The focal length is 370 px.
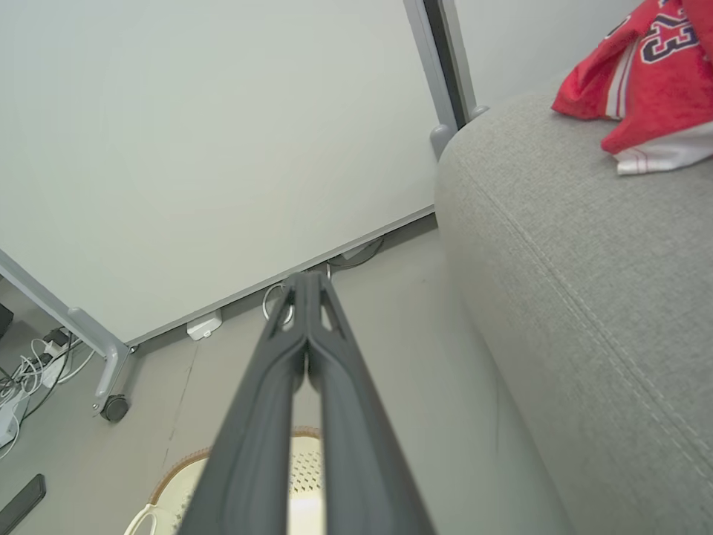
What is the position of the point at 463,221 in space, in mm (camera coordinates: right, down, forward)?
(108, -48, 388)

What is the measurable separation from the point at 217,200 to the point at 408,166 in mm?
399

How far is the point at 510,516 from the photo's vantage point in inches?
17.42

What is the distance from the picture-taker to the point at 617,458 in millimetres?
197

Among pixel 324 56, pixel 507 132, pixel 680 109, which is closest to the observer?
pixel 680 109

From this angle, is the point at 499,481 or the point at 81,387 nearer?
the point at 499,481

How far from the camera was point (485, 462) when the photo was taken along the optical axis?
0.494m

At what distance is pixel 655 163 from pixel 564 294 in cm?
10.5

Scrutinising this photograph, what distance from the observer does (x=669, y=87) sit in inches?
9.10

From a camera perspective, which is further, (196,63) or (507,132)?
(196,63)

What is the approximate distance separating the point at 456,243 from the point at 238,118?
45.8cm

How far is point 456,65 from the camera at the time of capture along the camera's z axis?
25.73 inches

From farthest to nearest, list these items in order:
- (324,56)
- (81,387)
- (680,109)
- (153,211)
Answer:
1. (81,387)
2. (153,211)
3. (324,56)
4. (680,109)

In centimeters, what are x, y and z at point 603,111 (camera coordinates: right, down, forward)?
(19.6, -12.4, 30.6)

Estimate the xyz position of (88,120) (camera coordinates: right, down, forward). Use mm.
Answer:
(-478, -265, 581)

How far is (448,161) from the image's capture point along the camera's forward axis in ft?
1.460

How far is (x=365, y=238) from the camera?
837mm

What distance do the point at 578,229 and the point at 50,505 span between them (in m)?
1.083

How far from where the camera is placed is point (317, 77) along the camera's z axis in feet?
2.031

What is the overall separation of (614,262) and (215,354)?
0.824 metres

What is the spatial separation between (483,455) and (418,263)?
1.342 feet

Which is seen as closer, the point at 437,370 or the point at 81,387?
the point at 437,370

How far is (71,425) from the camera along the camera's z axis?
0.865 meters
